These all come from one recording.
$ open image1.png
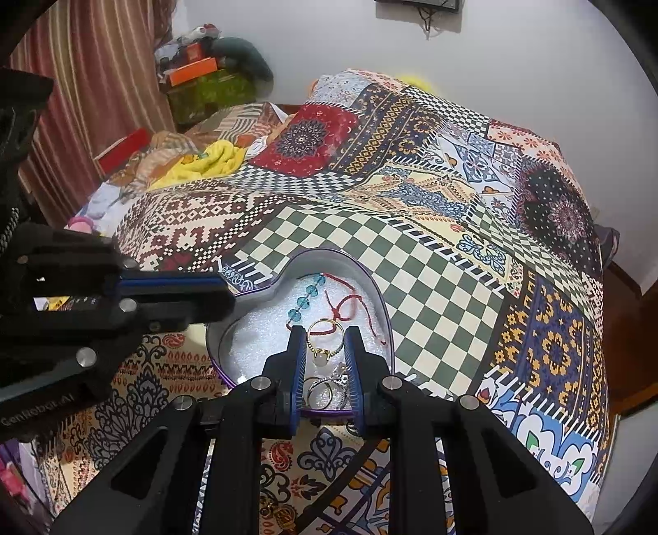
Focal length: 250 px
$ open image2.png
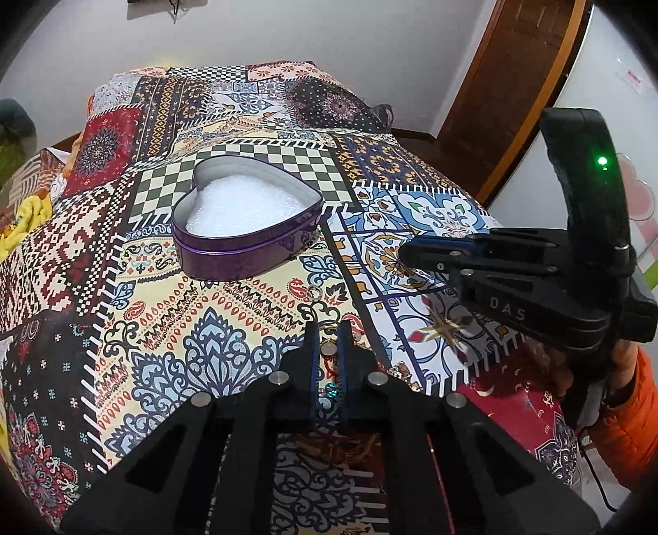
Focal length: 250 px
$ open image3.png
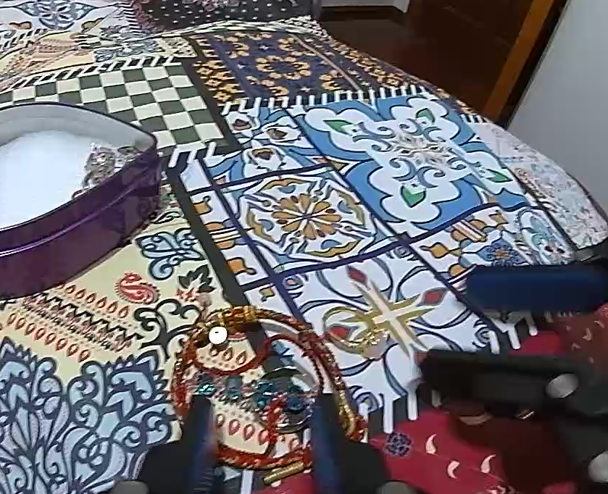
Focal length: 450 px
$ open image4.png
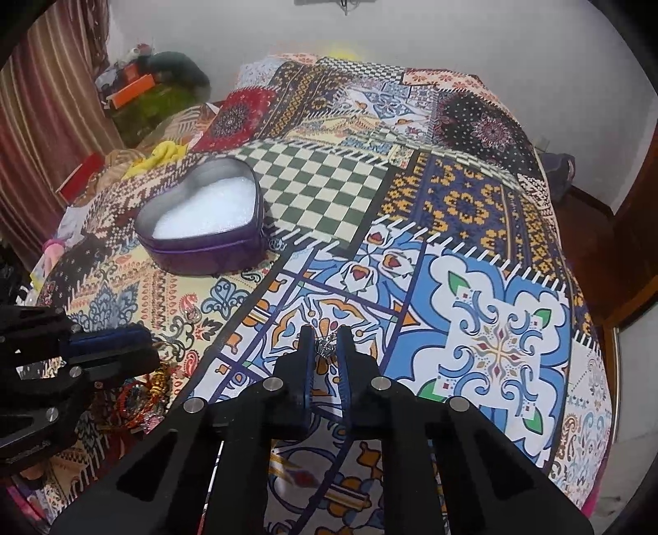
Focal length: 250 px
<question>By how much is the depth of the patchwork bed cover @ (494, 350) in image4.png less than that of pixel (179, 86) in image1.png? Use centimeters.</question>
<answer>90.0 centimeters</answer>
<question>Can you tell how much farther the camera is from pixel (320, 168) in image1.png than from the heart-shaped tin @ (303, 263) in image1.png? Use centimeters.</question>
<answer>28.1 centimeters</answer>
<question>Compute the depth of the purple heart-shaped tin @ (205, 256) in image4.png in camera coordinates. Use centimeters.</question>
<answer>14.5 centimeters</answer>
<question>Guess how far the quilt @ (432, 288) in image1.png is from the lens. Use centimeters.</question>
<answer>17.5 centimeters</answer>
